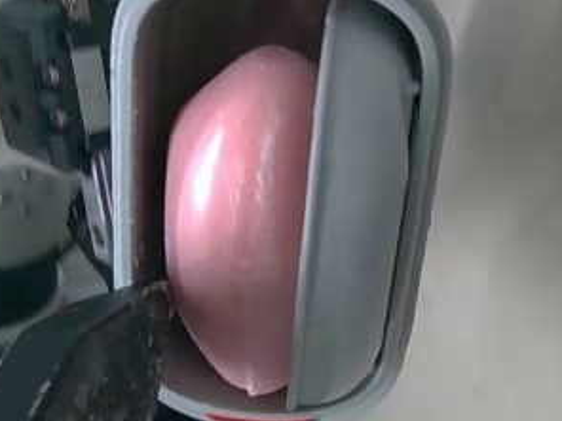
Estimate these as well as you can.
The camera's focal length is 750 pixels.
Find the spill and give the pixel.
Not in view
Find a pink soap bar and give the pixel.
(236, 215)
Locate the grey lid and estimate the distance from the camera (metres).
(357, 207), 0.089 metres
